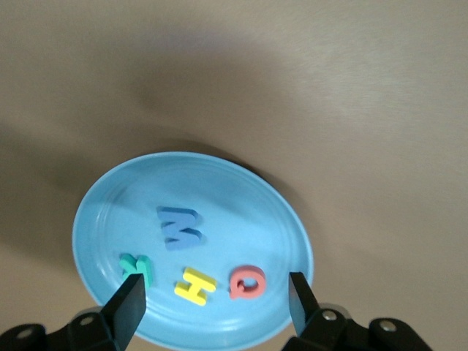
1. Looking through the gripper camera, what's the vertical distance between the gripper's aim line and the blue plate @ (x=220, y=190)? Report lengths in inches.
Approximately 1.7 in up.
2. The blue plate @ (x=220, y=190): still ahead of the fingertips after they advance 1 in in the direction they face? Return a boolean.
True
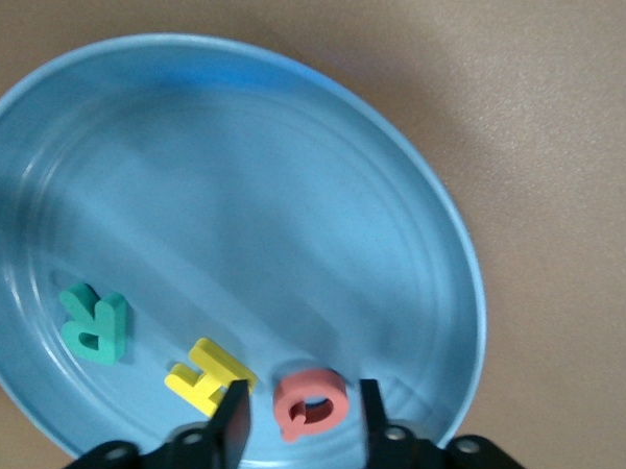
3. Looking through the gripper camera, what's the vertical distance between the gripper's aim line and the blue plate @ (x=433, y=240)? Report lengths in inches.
Approximately 2.6 in up.
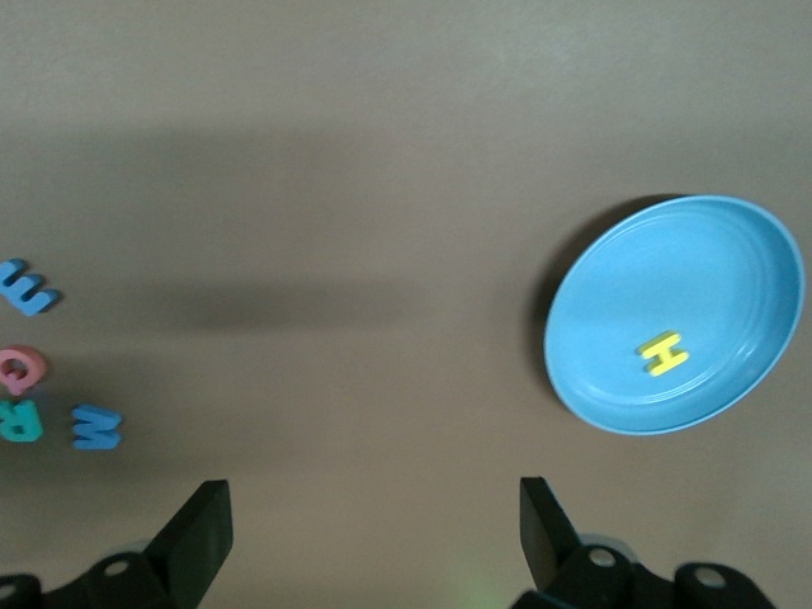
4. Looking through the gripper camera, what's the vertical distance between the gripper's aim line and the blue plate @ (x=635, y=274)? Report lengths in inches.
Approximately 2.3 in up.
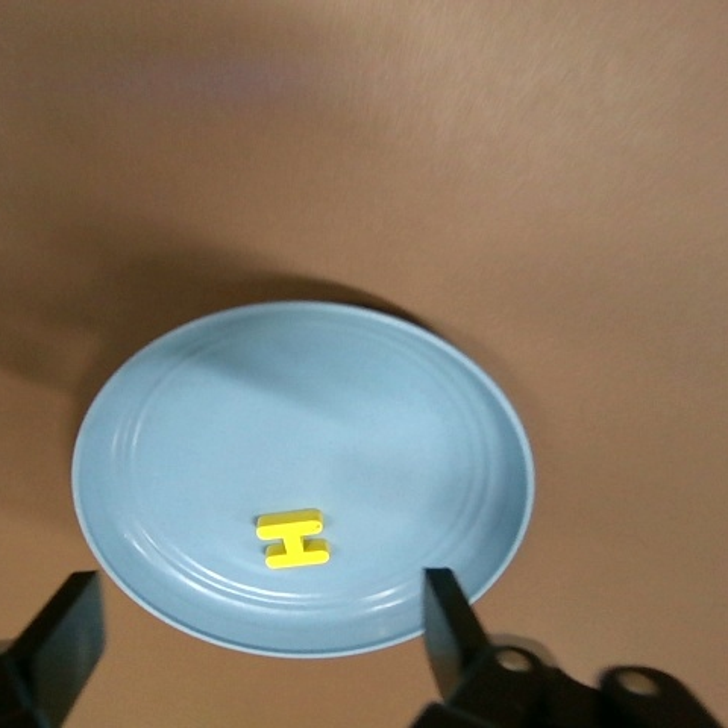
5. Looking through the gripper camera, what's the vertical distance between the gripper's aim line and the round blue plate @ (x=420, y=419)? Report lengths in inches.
Approximately 1.1 in up.
